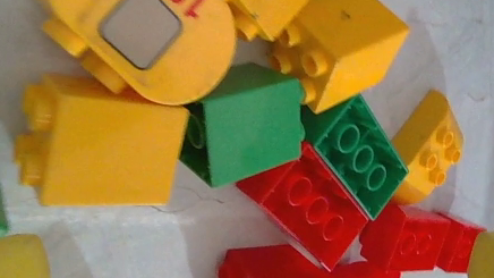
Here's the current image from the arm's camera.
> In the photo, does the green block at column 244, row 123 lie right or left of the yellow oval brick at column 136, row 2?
Right
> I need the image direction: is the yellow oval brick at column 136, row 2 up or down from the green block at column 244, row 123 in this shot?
Up
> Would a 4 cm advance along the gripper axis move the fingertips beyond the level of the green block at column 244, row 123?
No
